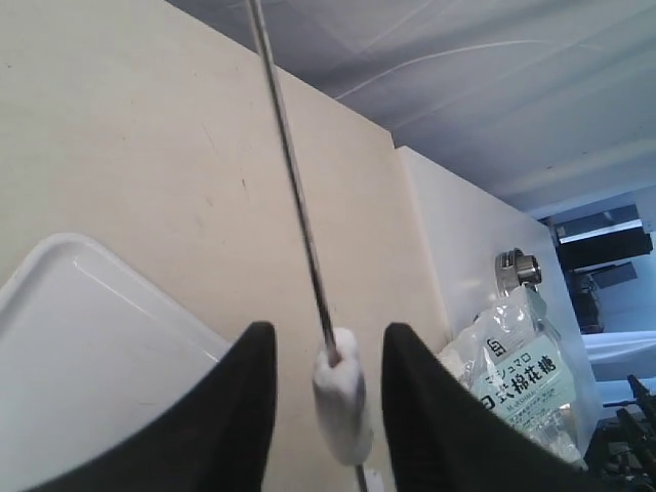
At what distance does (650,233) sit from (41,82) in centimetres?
519.8

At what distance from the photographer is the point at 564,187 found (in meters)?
1.705

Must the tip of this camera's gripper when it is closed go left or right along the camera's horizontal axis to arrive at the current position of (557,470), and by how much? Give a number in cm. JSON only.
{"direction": "right", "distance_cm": 2.7}

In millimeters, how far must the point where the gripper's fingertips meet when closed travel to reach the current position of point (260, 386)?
29

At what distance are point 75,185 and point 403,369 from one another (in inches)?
12.84

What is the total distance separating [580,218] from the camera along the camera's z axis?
4722 millimetres

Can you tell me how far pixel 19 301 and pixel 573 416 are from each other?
1.449 metres

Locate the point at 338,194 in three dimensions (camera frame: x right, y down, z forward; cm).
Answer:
(1.7, -3.9, 67.6)

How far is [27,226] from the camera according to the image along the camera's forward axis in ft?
1.038

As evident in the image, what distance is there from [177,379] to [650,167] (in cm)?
175.9

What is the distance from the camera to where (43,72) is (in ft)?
1.192

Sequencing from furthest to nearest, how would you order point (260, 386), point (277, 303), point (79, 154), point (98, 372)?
point (277, 303), point (79, 154), point (98, 372), point (260, 386)

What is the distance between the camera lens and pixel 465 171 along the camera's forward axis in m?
1.394

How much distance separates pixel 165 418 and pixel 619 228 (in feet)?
17.105

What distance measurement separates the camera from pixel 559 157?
4.679 feet

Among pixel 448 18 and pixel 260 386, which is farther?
pixel 448 18

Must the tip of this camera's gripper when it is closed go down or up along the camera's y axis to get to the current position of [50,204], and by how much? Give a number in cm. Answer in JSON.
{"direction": "up", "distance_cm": 4.4}

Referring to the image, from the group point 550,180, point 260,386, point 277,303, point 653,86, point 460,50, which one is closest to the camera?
point 260,386

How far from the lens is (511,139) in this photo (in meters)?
1.244

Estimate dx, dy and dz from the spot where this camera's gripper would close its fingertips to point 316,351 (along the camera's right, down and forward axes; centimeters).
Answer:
(-1.2, 10.0, 40.1)

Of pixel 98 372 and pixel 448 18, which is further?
pixel 448 18

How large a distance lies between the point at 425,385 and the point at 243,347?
0.036m

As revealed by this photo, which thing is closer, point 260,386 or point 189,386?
point 260,386

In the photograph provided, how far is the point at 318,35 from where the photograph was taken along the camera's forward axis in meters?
0.747

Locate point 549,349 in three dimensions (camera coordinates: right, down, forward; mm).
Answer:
(341, 193, 777)

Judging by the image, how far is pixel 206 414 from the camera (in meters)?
0.077

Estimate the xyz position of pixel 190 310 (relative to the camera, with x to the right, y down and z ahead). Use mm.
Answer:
(-108, 69, 400)
